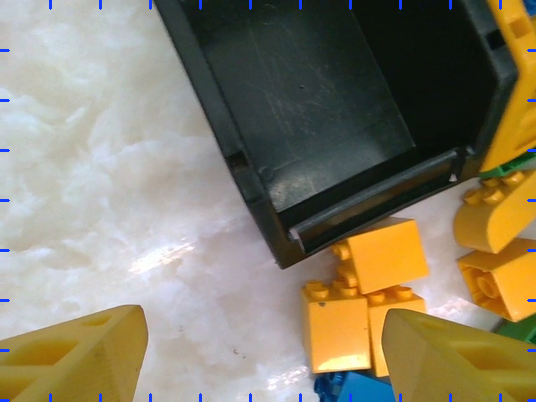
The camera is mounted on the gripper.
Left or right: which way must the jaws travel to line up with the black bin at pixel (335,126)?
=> right
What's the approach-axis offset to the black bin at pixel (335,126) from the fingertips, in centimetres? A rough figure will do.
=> 14
